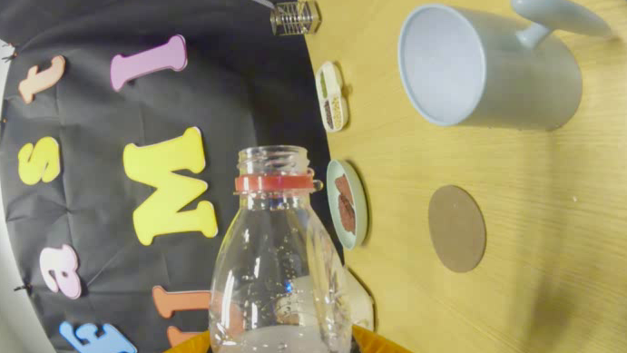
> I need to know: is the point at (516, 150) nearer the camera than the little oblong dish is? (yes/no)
yes
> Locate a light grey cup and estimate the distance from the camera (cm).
(488, 65), 9 centimetres
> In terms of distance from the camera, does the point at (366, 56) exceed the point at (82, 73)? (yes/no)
no
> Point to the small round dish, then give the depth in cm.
(347, 203), 60 centimetres
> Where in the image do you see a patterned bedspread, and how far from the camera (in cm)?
I can't find the patterned bedspread in this picture.
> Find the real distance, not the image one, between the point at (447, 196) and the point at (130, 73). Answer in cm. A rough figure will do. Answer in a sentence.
The distance is about 99 centimetres.
